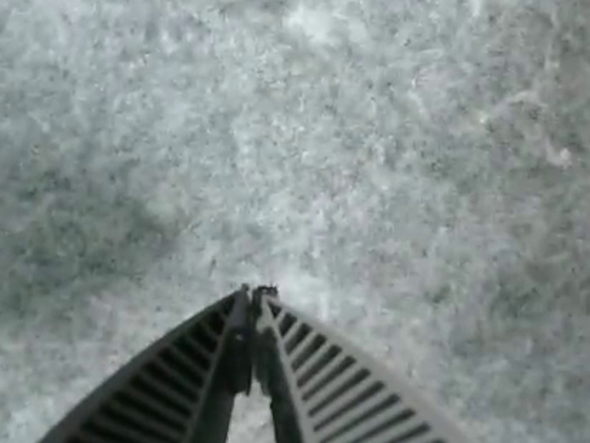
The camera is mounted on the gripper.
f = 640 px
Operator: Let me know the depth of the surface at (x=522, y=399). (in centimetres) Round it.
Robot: 17 cm.
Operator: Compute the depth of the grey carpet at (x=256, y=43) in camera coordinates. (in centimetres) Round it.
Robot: 16 cm.
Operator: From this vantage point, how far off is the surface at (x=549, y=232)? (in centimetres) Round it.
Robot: 17 cm.
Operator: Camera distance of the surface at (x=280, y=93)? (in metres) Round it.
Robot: 0.16 m.
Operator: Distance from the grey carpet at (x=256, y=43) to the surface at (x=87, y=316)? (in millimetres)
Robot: 78 mm.
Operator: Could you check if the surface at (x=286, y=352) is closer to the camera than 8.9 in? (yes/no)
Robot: Yes.
